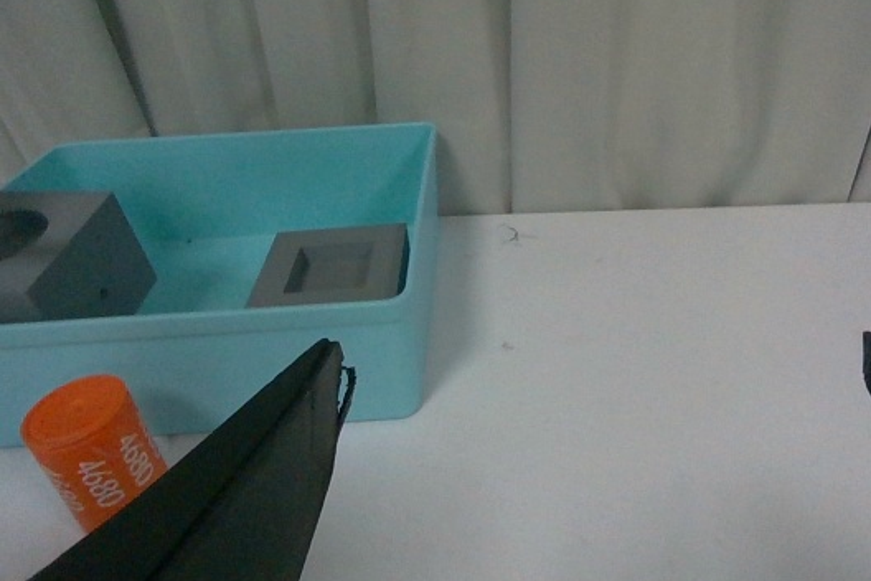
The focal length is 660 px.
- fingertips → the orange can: 316 millimeters.
